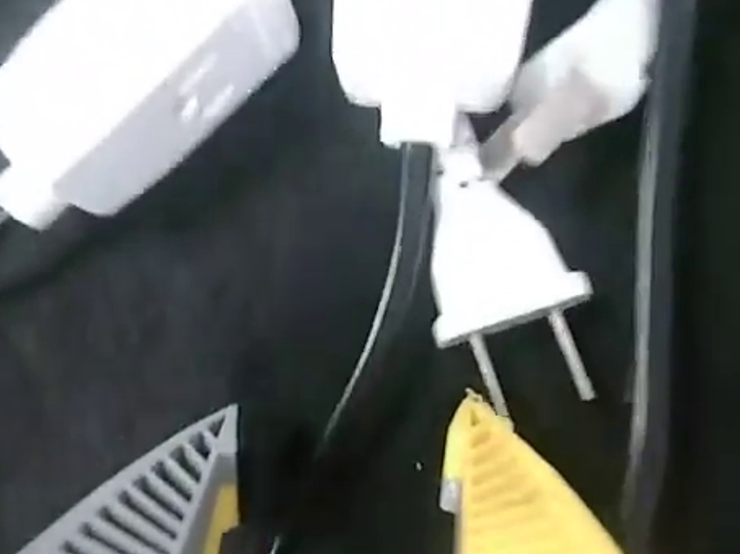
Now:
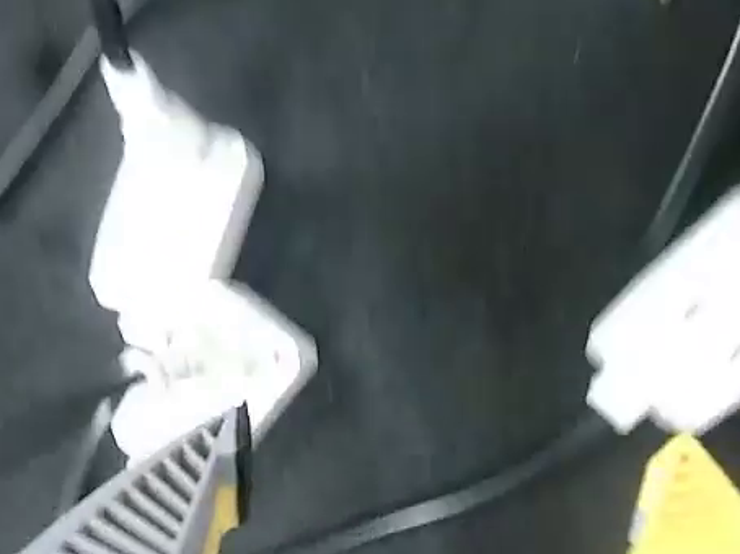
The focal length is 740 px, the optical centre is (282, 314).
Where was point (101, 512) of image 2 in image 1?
on the gripper
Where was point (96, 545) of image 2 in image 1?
on the gripper
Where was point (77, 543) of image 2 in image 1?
on the gripper
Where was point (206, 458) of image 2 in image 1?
on the gripper
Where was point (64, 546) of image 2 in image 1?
on the gripper
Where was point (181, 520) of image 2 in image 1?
on the gripper
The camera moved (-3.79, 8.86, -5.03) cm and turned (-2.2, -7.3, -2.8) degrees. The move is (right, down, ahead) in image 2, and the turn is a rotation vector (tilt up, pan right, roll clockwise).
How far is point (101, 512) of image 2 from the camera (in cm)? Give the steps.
Match in image 1: it moves with the camera, so can't triangulate
Estimated depth ≈ 10.0 cm
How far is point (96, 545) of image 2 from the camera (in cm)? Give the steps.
Match in image 1: it moves with the camera, so can't triangulate
Estimated depth ≈ 9.3 cm
